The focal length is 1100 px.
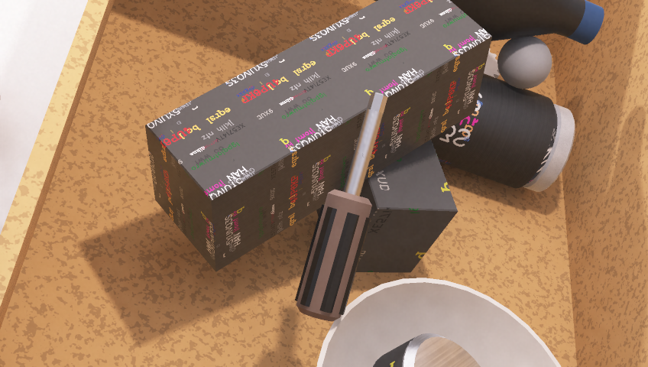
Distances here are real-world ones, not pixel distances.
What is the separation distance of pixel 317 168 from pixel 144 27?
0.239 meters

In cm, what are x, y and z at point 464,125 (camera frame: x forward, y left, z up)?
(79.5, -10.1, 4.2)

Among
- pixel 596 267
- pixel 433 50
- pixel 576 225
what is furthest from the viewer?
pixel 576 225

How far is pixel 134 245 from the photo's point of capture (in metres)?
0.693

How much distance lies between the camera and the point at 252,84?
2.115 ft

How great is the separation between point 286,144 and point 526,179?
0.267 meters

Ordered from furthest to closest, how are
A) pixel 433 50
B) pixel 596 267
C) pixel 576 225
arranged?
pixel 576 225
pixel 596 267
pixel 433 50

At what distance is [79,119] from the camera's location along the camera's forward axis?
740mm

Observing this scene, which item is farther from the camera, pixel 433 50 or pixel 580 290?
pixel 580 290

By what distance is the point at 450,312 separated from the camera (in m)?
0.661

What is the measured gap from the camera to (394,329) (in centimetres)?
65.3

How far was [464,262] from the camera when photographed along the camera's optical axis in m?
0.792

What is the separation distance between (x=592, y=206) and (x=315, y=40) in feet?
0.919

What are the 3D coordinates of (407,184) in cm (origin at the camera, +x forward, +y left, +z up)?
(71.1, -5.4, -0.1)

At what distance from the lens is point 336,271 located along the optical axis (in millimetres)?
594

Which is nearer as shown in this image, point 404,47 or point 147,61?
point 404,47

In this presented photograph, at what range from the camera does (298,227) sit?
2.472 ft

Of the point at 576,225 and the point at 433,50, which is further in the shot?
the point at 576,225

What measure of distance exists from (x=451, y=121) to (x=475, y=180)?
0.140 metres

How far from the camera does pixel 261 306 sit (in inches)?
27.59

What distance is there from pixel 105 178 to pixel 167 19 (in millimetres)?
169

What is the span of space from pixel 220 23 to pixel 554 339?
0.346 metres

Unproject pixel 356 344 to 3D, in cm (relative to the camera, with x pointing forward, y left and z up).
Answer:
(63.5, -1.9, -9.3)
